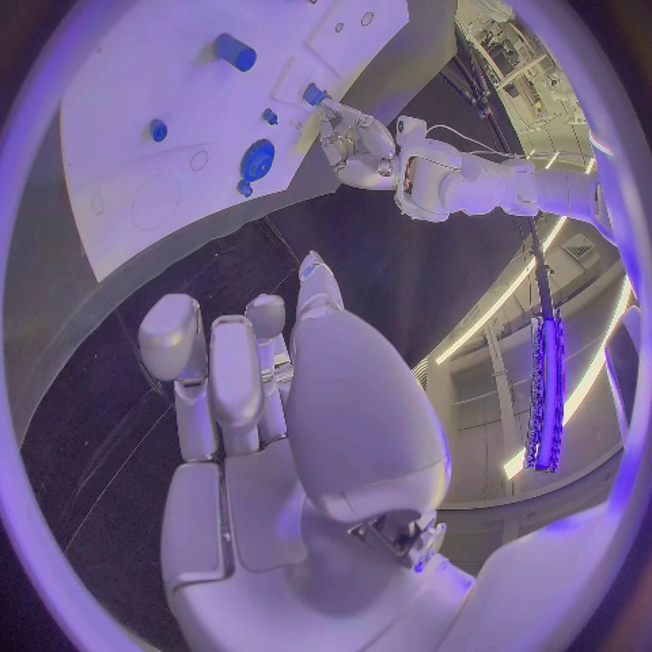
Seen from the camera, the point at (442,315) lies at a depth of 1093 millimetres.
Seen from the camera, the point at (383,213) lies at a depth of 898 millimetres.
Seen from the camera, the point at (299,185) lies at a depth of 440 millimetres.
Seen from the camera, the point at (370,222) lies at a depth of 932 millimetres.
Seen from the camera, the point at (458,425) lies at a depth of 2253 millimetres.
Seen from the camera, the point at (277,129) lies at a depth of 212 millimetres.
